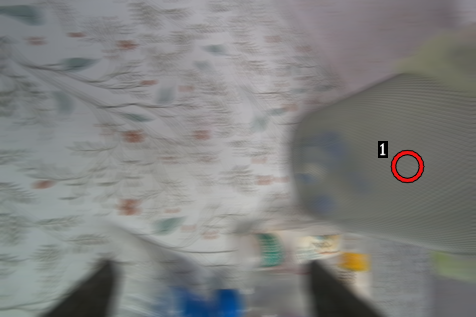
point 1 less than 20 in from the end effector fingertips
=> Yes.
